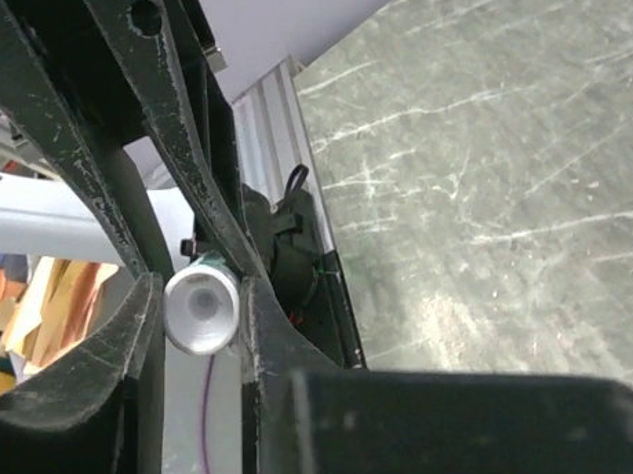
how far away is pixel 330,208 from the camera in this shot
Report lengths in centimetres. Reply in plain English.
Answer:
Along the camera's viewing axis, pixel 330,208 is 59.8 cm out.
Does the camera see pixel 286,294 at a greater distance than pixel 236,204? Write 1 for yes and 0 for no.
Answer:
1
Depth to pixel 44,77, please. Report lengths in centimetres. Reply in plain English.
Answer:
The distance between the camera and pixel 44,77 comes out to 14.1 cm.
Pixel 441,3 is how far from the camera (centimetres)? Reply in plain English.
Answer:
From the lens, pixel 441,3 is about 60.3 cm away.
